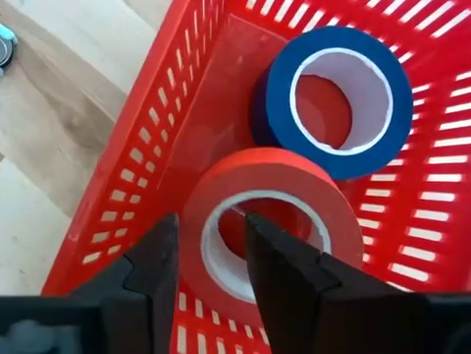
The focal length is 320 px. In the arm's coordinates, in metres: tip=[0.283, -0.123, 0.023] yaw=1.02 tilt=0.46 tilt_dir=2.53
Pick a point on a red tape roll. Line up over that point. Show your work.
Red tape roll: pixel (273, 176)
Where the gripper would land: (219, 231)
Error right in the image ≈ 0.017 m
Error up in the image ≈ 0.018 m
Image right, in the arm's axes = (cos(yaw), sin(yaw)) = (cos(1.02), sin(1.02)) = (0.523, 0.852)
Image up, in the arm's axes = (-sin(yaw), cos(yaw)) = (-0.852, 0.523)
Move = error right · image right + error up · image up = 0.017 · (0.523, 0.852) + 0.018 · (-0.852, 0.523) = (-0.006, 0.024) m
Target = tip + move = (0.283, -0.123) + (-0.006, 0.024) = (0.277, -0.099) m
Distance to move = √((-0.006)² + 0.024²) = 0.025 m
Lined up before moving (within 0.02 m)? 0.025 ≥ 0.02, so no
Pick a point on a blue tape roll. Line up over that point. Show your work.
Blue tape roll: pixel (337, 98)
Where the gripper would land: (219, 231)
Error right in the image ≈ 0.059 m
Error up in the image ≈ 0.059 m
Image right, in the arm's axes = (cos(yaw), sin(yaw)) = (cos(1.02), sin(1.02)) = (0.523, 0.852)
Image up, in the arm's axes = (-sin(yaw), cos(yaw)) = (-0.852, 0.523)
Move = error right · image right + error up · image up = 0.059 · (0.523, 0.852) + 0.059 · (-0.852, 0.523) = (-0.019, 0.081) m
Target = tip + move = (0.283, -0.123) + (-0.019, 0.081) = (0.264, -0.042) m
Distance to move = √((-0.019)² + 0.081²) = 0.083 m
Lined up before moving (within 0.02 m)? 0.083 ≥ 0.02, so no
